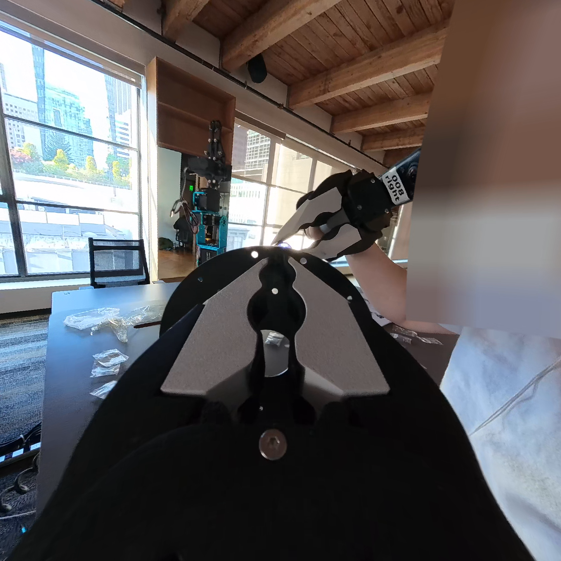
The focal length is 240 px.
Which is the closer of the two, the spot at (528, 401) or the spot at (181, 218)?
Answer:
the spot at (528, 401)
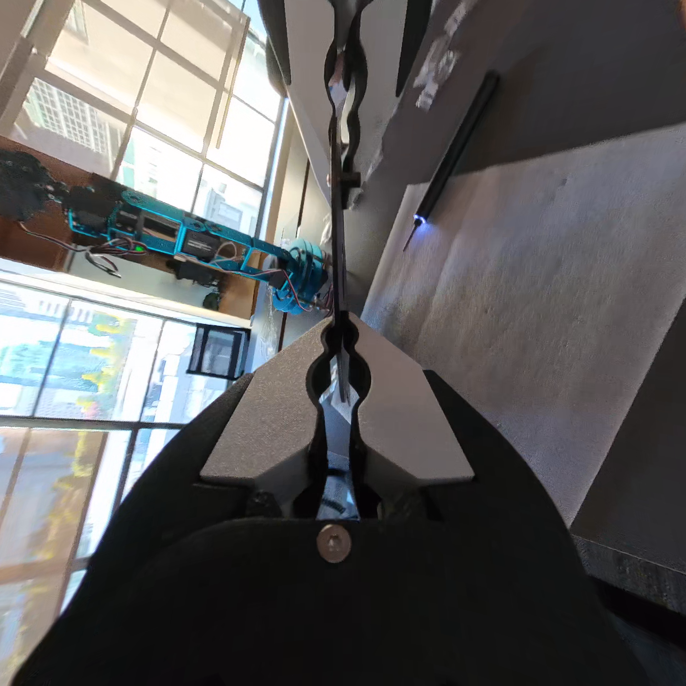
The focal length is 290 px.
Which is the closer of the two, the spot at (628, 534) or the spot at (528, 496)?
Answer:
the spot at (528, 496)
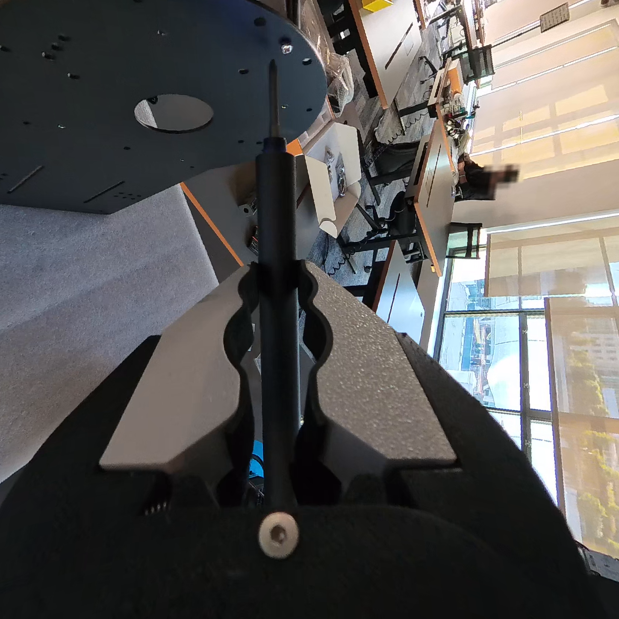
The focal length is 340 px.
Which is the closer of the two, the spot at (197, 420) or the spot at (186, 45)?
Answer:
the spot at (197, 420)
